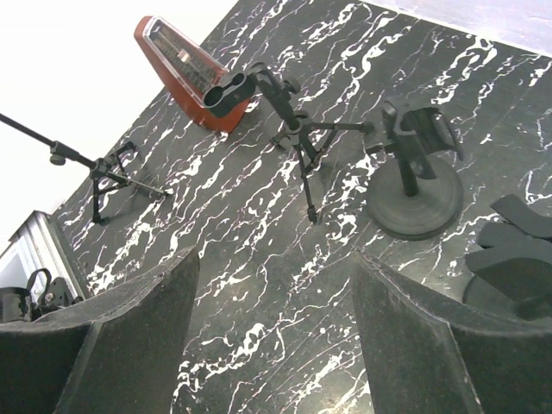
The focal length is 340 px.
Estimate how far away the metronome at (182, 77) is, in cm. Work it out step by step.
Actual size ~ 8.9 cm
Edges: (168, 91), (208, 54)
Size in pixels = sqrt((208 - 168)**2 + (91 - 54)**2) = 54 px
Depth = focal length * actual size / size in pixels = 340 * 8.9 / 54 = 56.0 cm
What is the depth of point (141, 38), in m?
0.467
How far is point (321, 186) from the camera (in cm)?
49.2
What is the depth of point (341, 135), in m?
0.507
